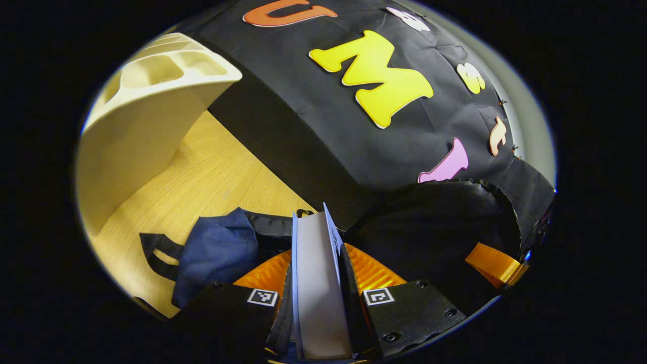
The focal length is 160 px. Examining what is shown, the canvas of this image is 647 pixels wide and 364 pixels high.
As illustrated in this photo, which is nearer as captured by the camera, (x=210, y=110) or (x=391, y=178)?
(x=210, y=110)

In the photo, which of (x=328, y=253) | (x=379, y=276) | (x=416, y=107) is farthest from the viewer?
(x=416, y=107)

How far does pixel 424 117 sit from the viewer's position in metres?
0.420

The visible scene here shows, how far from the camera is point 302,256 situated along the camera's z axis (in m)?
0.118

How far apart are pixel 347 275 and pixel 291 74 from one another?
1.604ft

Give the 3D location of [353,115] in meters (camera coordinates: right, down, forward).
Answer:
(0.088, -0.224, 0.409)

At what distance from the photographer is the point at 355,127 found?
0.425 m

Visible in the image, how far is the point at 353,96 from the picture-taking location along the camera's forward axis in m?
0.383

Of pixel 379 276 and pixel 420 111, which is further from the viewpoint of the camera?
pixel 420 111

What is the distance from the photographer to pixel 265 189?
394 mm

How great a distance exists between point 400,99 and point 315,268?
532 mm

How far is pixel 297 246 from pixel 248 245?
10.5 centimetres

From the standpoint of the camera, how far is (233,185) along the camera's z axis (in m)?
0.300

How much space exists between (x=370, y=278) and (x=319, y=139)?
0.407 metres

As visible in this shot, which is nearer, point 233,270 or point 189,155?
point 233,270

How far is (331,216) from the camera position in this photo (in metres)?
0.581

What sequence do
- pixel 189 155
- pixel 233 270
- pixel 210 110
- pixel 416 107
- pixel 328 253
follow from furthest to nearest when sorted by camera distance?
pixel 416 107 → pixel 210 110 → pixel 189 155 → pixel 233 270 → pixel 328 253

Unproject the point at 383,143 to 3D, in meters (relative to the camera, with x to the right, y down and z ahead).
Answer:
(0.187, -0.144, 0.452)

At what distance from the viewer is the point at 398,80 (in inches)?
14.16

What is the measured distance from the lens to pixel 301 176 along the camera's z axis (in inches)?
19.09

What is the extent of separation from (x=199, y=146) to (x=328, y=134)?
332mm

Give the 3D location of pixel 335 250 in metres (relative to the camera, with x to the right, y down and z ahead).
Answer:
(0.011, 0.063, 0.125)

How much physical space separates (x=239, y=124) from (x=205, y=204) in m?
0.290
